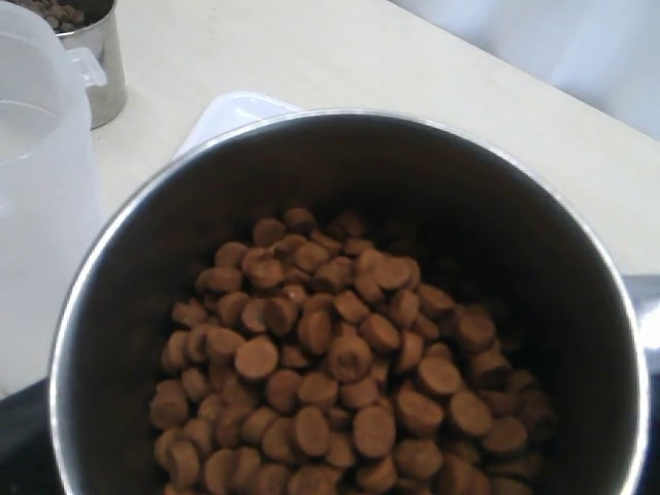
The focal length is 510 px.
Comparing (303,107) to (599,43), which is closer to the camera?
(303,107)

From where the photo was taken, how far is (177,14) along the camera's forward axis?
46.2cm

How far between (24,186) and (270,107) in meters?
0.280

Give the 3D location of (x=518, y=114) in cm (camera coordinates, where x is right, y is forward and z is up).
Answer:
(18.0, 48.8, 10.8)

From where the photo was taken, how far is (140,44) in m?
0.426

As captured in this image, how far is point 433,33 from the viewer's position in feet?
1.778

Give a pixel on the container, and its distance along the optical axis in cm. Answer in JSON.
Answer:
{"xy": [41, 206], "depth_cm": 15.4}

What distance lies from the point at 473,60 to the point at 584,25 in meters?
0.102

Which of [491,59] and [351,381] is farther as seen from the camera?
[491,59]

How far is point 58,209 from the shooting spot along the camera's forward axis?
16.4 cm

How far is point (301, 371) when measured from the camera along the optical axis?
0.086 m

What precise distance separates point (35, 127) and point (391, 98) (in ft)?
1.053

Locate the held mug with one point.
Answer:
(340,135)

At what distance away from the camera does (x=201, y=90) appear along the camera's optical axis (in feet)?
1.346

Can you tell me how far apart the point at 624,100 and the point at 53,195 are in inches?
20.70

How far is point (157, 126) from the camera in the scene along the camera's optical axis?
0.376 metres

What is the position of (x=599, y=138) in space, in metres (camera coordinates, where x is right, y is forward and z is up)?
(0.260, 0.494, 0.086)

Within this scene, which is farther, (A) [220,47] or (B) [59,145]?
(A) [220,47]

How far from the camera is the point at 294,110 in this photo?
1.336 ft
